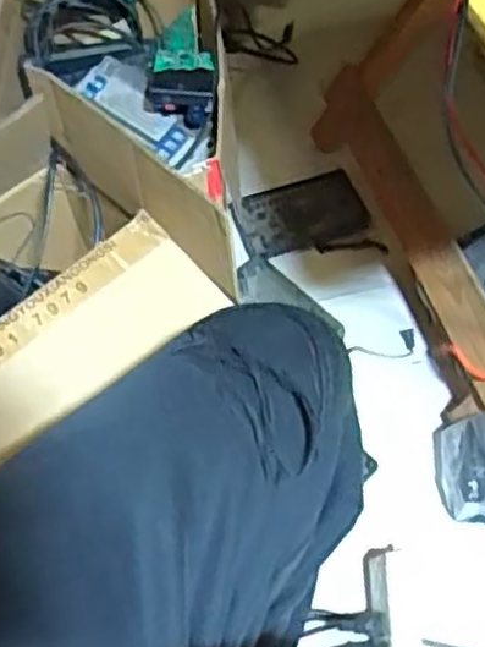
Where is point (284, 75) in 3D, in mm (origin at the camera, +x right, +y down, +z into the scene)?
(58, -351, 1158)

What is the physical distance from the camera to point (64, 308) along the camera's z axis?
637mm

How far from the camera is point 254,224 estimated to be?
1.036 m

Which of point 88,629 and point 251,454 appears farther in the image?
point 251,454

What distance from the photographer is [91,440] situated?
46.7 centimetres

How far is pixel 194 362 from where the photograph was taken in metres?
0.490

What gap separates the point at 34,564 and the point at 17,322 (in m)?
0.251

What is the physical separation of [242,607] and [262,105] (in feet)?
2.675

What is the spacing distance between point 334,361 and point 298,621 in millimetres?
167

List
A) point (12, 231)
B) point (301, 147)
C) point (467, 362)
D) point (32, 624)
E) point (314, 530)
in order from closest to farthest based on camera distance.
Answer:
point (32, 624)
point (314, 530)
point (12, 231)
point (467, 362)
point (301, 147)

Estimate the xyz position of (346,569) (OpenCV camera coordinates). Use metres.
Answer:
(0.106, 0.248, 0.863)

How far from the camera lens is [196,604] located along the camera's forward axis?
1.400 feet

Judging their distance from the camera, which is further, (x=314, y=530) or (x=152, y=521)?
(x=314, y=530)

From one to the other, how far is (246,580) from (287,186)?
2.202ft

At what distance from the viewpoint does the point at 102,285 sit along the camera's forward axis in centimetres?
65.0

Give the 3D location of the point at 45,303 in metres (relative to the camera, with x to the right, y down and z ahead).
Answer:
(-0.146, -0.015, 0.633)

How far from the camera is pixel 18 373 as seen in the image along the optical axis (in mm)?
618

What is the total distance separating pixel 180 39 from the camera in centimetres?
102.9

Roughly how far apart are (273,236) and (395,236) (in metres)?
0.151

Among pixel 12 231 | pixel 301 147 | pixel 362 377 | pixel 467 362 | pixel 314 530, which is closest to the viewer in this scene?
pixel 314 530

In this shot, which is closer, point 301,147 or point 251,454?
point 251,454

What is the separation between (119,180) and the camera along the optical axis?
0.671m

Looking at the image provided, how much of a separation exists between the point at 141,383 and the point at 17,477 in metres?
0.084
